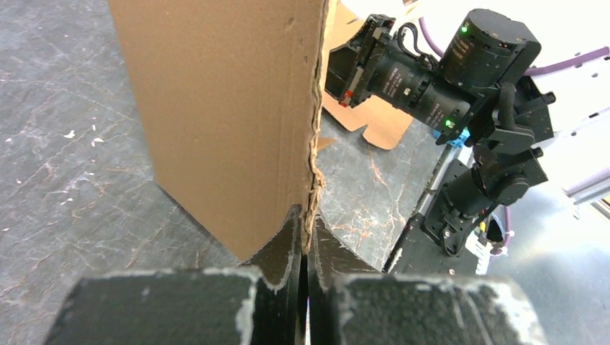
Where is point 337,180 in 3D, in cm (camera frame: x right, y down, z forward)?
(3.7, 0.9, 43.2)

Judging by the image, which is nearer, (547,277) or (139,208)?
(139,208)

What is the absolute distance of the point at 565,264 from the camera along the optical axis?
21.25 inches

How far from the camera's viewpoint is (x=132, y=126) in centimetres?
35.2

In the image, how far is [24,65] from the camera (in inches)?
13.26

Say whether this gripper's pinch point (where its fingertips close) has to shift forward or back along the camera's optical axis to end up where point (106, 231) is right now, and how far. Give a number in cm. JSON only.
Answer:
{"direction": "forward", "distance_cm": 13.3}

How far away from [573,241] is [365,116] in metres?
0.476

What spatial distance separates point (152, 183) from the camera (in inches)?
12.75

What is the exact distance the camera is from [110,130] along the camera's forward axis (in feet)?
1.105

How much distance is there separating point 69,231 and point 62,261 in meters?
0.027

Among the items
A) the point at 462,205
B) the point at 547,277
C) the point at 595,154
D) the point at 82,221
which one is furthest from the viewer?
the point at 595,154

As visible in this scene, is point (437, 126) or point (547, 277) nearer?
point (437, 126)

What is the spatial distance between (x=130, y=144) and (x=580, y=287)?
71.5 cm

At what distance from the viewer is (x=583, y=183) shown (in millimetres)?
653

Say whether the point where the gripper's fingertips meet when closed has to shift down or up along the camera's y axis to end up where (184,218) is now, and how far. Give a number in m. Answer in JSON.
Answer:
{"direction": "down", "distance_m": 0.028}

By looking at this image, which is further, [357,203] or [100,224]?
[357,203]

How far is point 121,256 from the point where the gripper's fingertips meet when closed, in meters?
0.217

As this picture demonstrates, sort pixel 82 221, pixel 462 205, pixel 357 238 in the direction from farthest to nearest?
1. pixel 462 205
2. pixel 357 238
3. pixel 82 221

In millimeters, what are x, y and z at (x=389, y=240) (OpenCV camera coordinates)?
(105, 89, 412)

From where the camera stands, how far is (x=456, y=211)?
0.475m

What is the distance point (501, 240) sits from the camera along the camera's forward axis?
0.501 metres

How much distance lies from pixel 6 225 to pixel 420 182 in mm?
499

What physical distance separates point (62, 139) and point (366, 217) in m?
0.355

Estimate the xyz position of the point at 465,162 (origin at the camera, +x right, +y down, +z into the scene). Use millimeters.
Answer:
(290, -20, 578)

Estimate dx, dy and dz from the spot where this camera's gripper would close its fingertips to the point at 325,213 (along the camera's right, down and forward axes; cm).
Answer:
(2.1, 3.1, 24.4)

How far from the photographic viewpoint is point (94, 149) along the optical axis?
318mm

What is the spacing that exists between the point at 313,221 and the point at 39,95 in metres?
0.370
